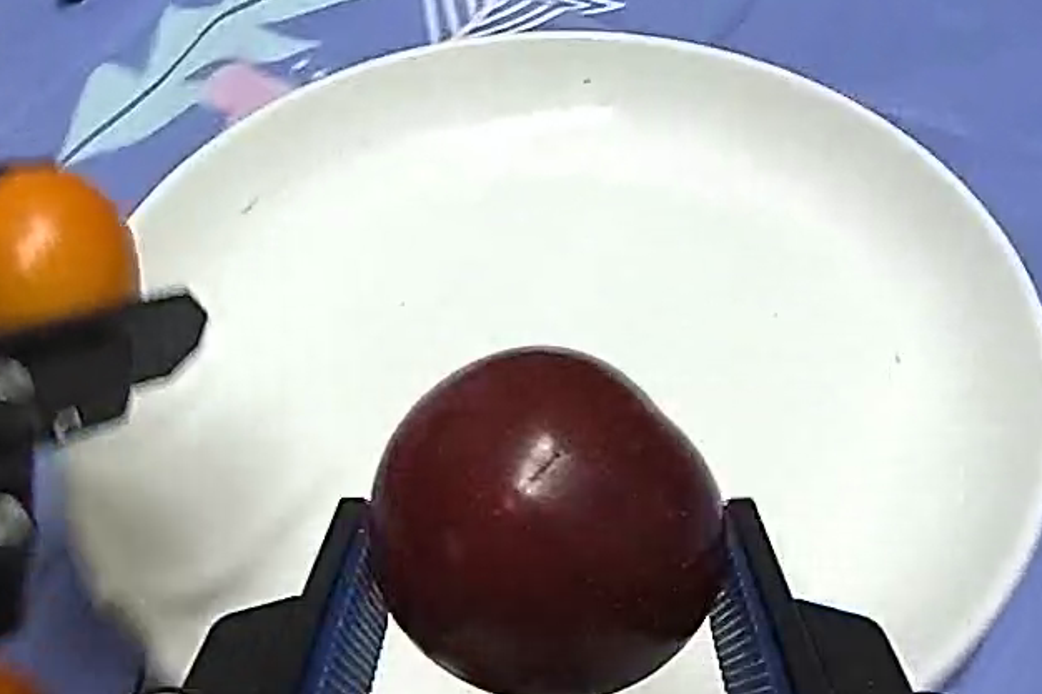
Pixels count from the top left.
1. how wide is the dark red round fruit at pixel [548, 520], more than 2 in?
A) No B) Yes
A)
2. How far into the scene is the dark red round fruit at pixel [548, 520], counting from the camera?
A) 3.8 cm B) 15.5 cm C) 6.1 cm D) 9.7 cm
D)
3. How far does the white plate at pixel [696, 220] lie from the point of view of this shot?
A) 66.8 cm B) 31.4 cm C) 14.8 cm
B)
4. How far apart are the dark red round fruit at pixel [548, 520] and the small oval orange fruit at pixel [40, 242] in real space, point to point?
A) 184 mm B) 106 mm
B)
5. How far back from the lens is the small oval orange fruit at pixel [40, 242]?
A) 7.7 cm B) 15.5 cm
B)
